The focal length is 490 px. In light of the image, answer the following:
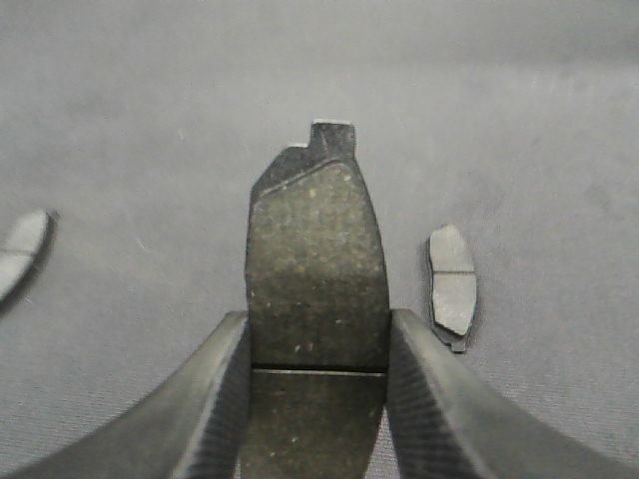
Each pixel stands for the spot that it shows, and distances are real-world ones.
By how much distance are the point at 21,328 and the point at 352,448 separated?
14.87 inches

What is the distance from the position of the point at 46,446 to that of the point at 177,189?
24.5cm

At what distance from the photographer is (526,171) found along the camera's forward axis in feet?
1.560

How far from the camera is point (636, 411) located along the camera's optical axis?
33.3 centimetres

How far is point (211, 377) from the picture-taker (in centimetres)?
9.1

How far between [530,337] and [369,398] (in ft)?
0.941

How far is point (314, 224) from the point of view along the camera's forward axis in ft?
0.403

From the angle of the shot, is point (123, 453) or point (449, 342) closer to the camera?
point (123, 453)

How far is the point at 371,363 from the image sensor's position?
12.4cm

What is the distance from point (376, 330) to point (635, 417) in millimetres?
304

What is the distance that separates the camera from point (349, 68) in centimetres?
60.2

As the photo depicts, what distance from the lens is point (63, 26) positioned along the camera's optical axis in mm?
714

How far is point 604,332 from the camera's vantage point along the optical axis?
14.52 inches

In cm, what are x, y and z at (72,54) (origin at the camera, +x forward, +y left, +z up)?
(66.4, 33.2, 22.7)

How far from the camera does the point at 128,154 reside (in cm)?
53.0

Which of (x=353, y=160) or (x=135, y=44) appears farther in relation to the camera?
(x=135, y=44)

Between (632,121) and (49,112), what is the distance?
645 mm

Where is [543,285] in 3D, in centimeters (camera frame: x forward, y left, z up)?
(39.6, -17.8, -5.0)

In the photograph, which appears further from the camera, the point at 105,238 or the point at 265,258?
the point at 105,238

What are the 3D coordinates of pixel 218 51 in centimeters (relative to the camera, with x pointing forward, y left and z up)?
(64.4, 13.3, 22.5)

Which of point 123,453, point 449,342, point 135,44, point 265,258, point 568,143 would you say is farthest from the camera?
point 135,44

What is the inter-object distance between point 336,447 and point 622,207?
0.414m

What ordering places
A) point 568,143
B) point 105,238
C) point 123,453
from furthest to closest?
1. point 568,143
2. point 105,238
3. point 123,453
